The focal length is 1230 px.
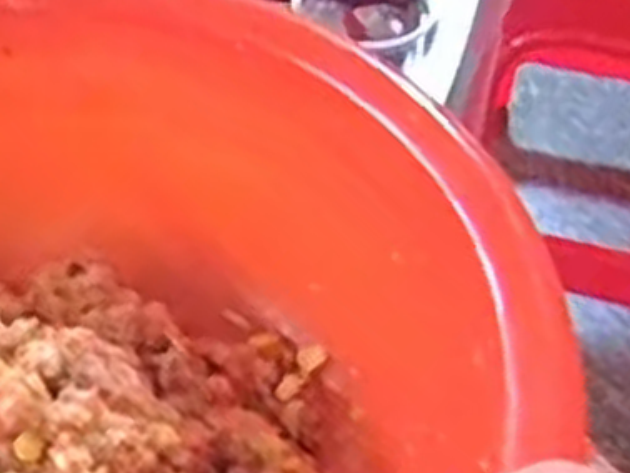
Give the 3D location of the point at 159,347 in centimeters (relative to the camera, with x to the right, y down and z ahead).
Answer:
(-6.4, 4.5, 50.1)

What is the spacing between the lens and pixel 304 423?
50.0 centimetres

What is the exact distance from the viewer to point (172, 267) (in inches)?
22.21

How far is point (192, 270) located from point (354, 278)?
3.60 inches

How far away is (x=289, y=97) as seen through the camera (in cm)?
49.5

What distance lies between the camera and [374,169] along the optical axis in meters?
0.480

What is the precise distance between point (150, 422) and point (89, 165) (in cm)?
13.9

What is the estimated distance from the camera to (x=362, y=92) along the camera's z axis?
1.554 feet

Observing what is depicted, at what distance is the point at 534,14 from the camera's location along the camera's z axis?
48.73 inches

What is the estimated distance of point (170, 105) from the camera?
0.527 metres

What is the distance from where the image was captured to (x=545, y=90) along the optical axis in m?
1.792

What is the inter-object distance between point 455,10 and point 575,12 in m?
0.452

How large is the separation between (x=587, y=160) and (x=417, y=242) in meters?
1.300

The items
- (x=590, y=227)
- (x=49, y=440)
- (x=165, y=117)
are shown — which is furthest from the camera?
(x=590, y=227)

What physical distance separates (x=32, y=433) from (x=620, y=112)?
55.42 inches

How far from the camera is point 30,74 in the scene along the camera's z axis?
1.757ft

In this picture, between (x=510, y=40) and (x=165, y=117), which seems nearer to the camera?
(x=165, y=117)

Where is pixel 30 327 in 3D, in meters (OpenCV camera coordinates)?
(-0.111, 0.035, 0.477)

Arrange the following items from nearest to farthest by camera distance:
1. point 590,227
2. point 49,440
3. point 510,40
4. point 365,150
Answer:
point 49,440
point 365,150
point 510,40
point 590,227

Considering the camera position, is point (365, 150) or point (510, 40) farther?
point (510, 40)

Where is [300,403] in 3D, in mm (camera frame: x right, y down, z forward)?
(-6, 68, 500)

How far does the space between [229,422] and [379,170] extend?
0.113m

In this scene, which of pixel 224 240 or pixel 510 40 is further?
pixel 510 40
